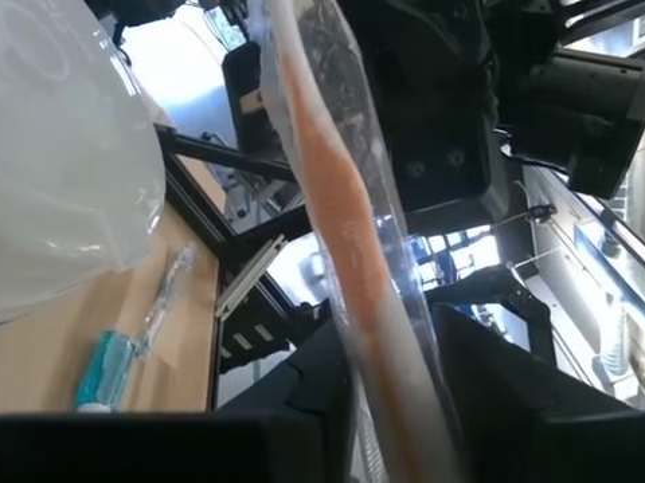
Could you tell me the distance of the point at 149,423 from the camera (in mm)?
36

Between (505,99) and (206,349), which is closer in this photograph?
(505,99)

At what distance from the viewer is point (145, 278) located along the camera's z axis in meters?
0.49

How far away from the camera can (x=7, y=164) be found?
89 millimetres

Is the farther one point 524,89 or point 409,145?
point 524,89

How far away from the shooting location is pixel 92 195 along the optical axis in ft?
0.36

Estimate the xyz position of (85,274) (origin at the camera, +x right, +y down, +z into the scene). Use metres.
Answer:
(-0.056, 0.008, 0.108)

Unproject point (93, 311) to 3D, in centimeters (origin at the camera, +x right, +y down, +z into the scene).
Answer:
(-19.8, 6.1, 39.4)

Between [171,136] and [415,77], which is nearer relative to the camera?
[415,77]

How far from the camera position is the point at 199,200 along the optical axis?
2.128ft

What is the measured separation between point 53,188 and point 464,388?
95 mm

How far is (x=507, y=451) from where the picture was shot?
6.3cm

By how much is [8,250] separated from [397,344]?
3.00 inches

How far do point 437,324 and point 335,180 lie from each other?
1.53 inches

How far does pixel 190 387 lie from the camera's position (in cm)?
47.3

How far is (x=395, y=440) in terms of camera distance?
7.6 centimetres

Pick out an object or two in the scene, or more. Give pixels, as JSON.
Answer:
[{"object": "clear-wrapped toothbrush", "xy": [354, 255]}]

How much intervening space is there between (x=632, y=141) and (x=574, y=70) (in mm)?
46
